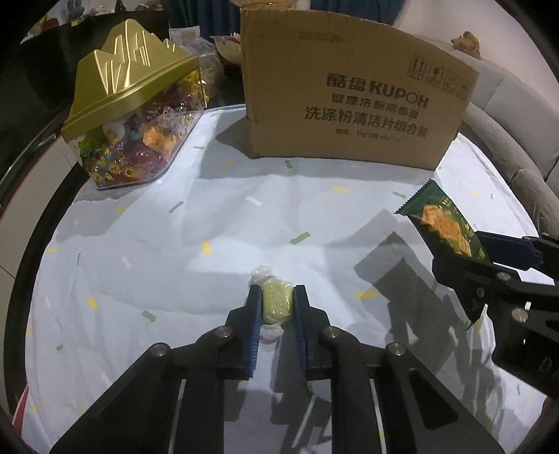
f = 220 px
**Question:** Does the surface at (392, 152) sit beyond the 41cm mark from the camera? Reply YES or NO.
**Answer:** NO

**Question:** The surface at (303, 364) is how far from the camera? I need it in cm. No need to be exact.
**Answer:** It's 7cm away.

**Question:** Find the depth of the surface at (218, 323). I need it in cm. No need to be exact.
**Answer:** The surface at (218, 323) sits about 12cm away.

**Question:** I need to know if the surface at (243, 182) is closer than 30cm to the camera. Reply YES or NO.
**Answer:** YES

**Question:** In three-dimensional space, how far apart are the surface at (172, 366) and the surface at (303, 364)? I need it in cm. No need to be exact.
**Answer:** Close to 5cm.

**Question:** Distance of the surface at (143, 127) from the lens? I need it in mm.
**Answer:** I'd say 158mm.

